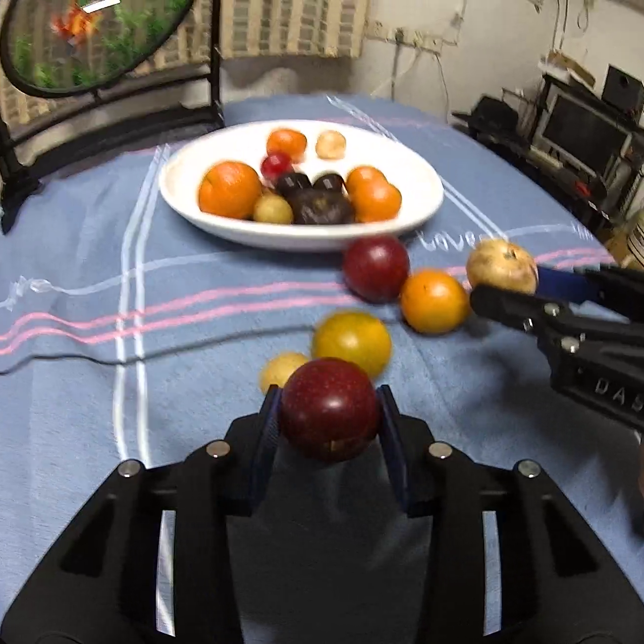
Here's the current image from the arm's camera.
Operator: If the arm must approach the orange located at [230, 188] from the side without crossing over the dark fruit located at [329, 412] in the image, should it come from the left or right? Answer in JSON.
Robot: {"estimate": "left"}
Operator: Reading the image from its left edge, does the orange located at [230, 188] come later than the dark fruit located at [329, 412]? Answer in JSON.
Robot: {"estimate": "no"}
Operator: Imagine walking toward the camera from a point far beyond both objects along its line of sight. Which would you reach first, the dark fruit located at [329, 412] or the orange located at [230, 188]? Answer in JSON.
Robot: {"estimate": "the orange"}
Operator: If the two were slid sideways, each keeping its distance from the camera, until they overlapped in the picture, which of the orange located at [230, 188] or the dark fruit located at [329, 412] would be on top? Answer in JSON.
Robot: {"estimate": "the dark fruit"}
